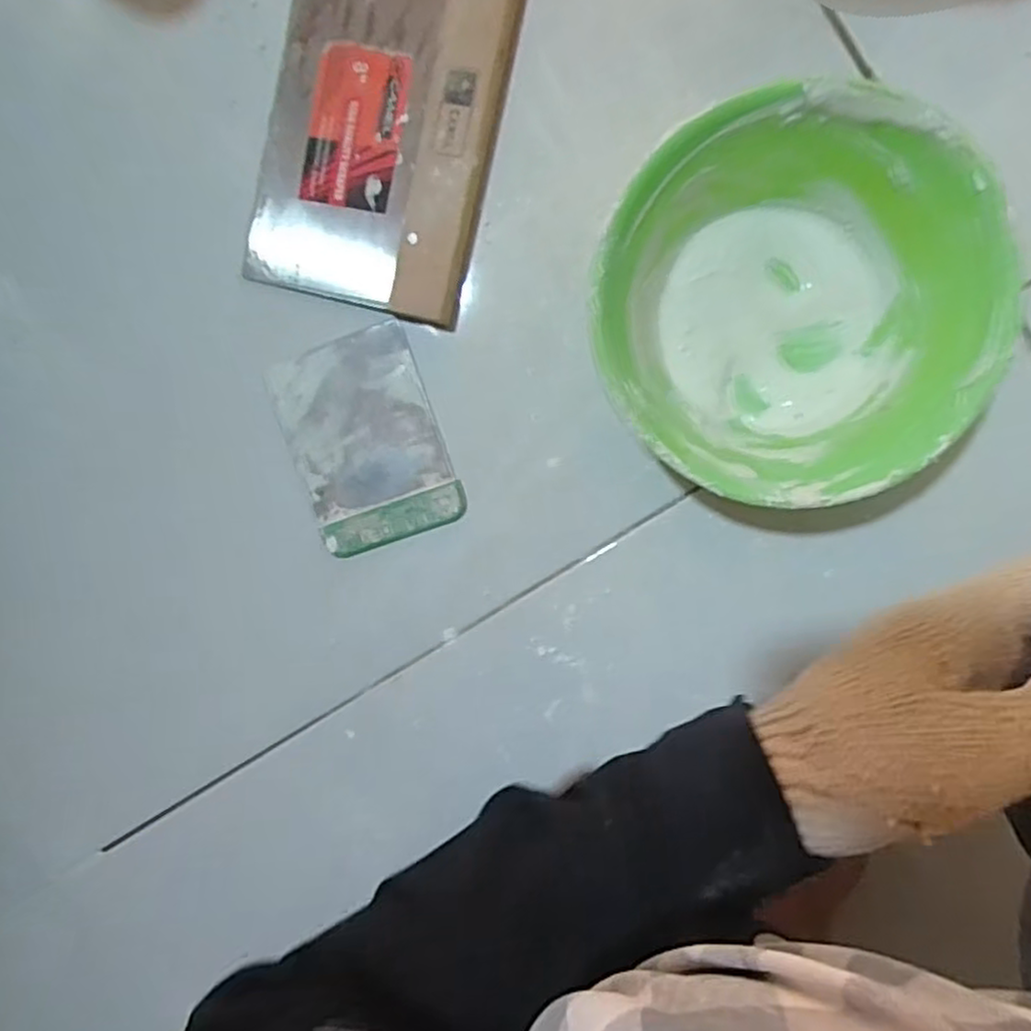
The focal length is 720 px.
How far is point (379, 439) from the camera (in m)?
0.380
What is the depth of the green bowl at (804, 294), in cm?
32.7
